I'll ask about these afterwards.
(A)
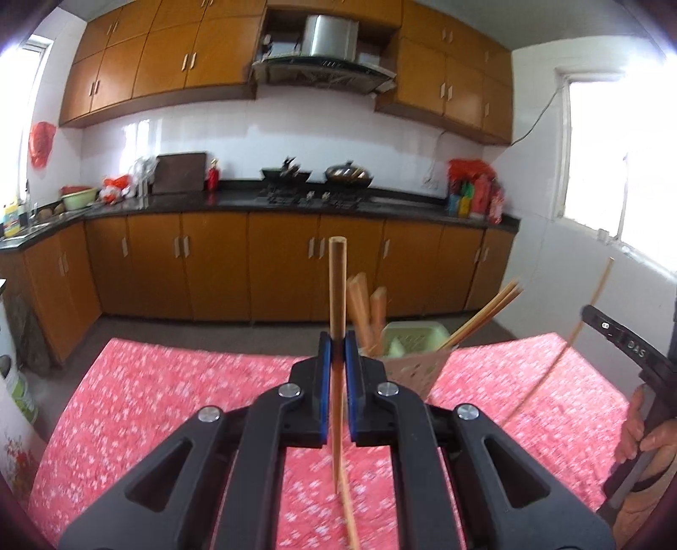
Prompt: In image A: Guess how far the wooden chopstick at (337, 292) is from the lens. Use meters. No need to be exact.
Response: approximately 0.1 m

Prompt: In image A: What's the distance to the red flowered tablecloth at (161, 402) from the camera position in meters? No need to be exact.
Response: approximately 0.3 m

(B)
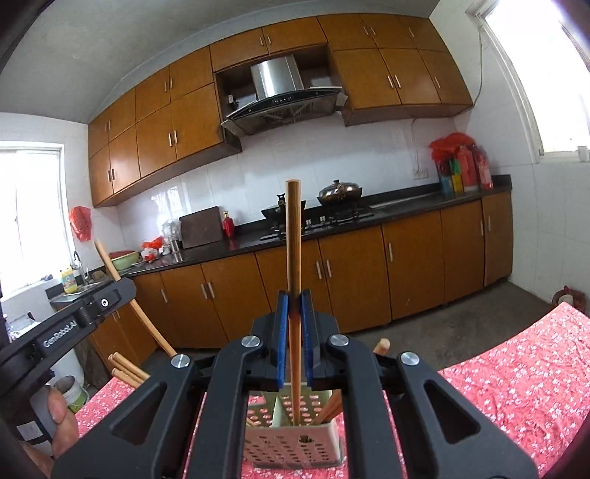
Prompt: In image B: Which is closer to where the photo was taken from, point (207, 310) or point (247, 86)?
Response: point (207, 310)

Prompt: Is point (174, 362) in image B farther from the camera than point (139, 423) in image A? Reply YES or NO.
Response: NO

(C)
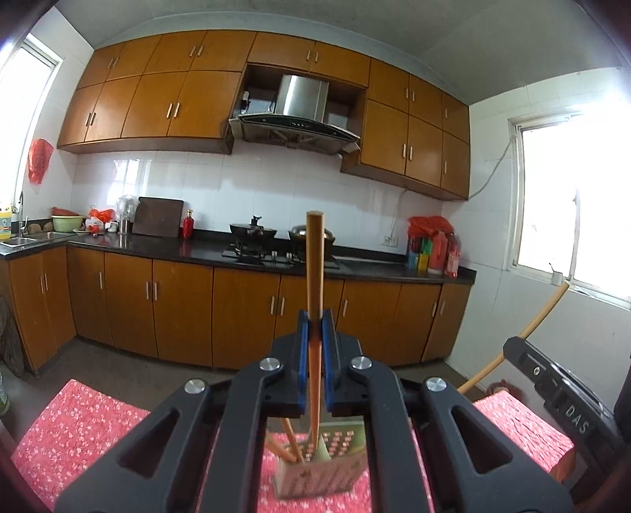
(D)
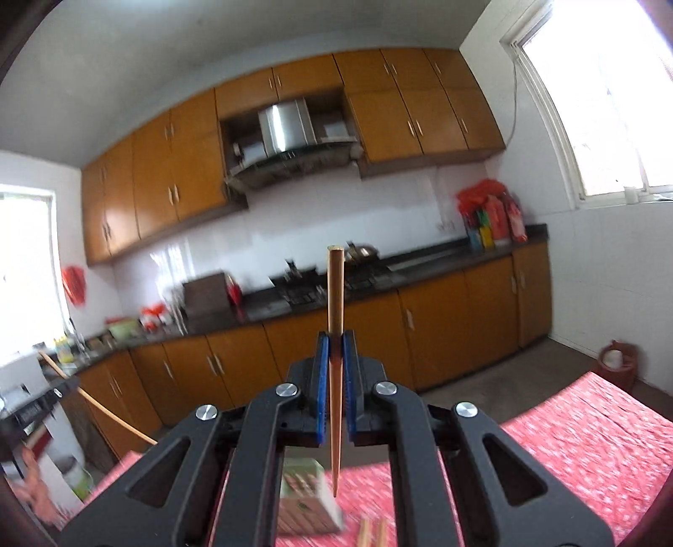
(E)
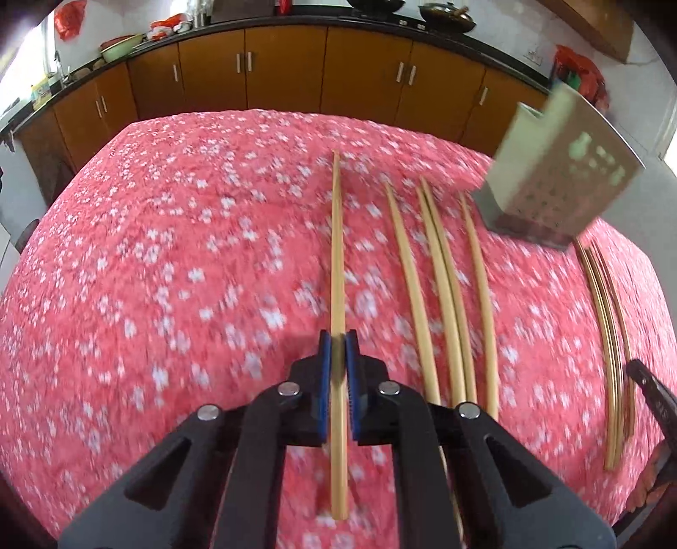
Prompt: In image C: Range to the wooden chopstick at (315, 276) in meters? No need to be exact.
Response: approximately 0.1 m

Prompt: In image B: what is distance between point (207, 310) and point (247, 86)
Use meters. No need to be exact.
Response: approximately 1.9 m

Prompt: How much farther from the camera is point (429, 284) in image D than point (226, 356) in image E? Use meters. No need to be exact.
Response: 1.3 m

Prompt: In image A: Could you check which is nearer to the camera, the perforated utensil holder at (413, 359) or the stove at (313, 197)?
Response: the perforated utensil holder

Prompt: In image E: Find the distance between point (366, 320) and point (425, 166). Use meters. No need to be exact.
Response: approximately 0.2 m

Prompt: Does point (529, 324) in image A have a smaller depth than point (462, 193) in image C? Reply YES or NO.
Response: YES

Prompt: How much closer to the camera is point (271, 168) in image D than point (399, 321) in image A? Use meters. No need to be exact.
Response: 0.3 m

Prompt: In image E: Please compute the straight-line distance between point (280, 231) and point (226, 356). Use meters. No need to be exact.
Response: approximately 0.1 m

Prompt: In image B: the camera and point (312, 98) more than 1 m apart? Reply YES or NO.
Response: YES

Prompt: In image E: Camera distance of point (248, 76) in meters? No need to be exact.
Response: approximately 1.0 m

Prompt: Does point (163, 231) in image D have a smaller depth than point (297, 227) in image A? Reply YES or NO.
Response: NO

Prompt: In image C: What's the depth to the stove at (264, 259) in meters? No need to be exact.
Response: approximately 1.4 m

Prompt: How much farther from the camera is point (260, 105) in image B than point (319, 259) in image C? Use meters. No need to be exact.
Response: 1.2 m

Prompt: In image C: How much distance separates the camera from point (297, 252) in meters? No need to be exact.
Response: approximately 1.6 m

